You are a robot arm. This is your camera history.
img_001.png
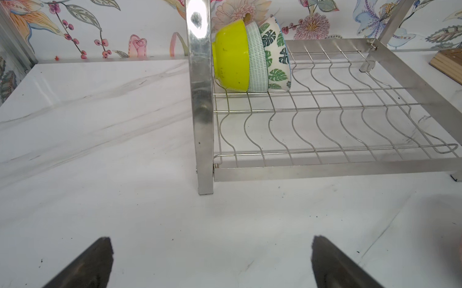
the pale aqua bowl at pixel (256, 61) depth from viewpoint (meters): 0.317
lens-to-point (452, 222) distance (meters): 0.306
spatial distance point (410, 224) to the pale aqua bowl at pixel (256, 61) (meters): 0.290
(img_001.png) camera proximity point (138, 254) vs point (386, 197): point (138, 254)
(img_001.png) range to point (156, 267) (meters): 0.240
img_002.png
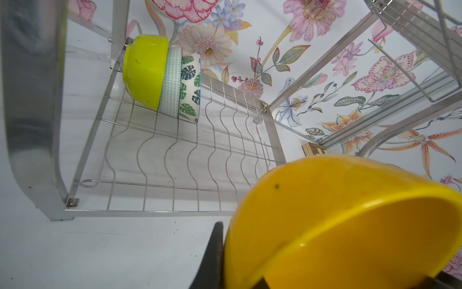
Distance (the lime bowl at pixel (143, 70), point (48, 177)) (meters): 0.158
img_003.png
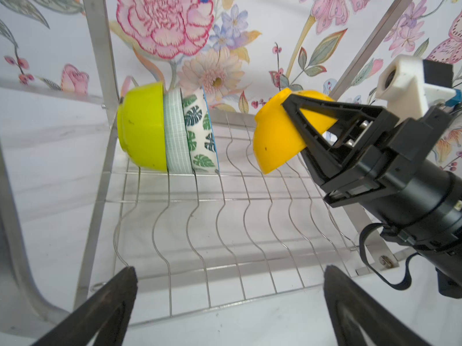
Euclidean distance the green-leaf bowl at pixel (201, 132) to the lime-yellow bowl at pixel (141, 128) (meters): 0.065
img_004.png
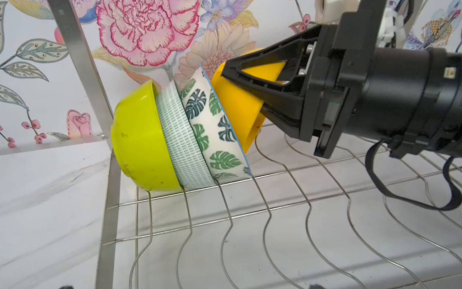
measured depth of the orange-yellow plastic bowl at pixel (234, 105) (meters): 0.225
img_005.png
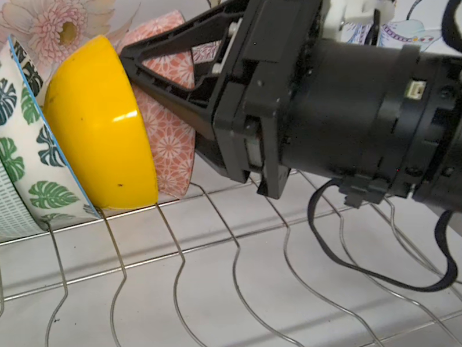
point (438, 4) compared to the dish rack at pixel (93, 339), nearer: dish rack at pixel (93, 339)
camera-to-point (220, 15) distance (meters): 0.213
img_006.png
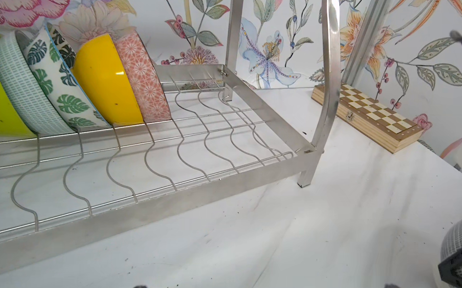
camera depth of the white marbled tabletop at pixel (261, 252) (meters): 0.262
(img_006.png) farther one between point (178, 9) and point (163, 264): point (178, 9)
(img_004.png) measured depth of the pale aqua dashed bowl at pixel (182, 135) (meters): 0.203
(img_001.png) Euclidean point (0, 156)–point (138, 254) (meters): 0.284
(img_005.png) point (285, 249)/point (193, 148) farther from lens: point (285, 249)
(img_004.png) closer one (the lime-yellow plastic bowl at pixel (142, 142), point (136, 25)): lime-yellow plastic bowl at pixel (142, 142)
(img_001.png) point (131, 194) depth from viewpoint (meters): 0.285
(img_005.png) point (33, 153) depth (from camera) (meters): 0.189
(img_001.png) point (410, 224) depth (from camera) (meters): 0.300
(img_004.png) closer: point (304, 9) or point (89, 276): point (89, 276)
